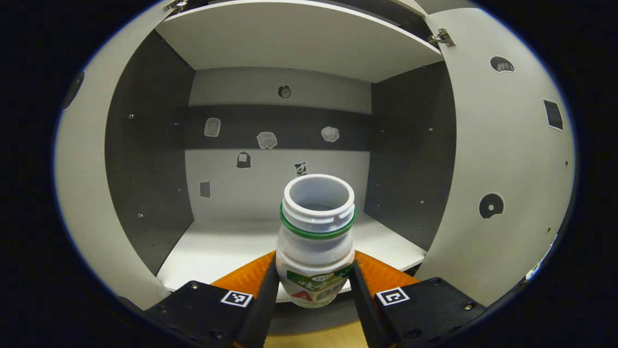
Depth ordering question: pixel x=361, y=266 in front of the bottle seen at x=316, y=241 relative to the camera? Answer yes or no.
no
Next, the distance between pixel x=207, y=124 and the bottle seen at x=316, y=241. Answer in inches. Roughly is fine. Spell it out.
fifteen inches
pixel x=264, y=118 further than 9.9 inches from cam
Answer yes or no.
yes
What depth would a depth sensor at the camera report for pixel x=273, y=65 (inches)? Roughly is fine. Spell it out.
thirteen inches
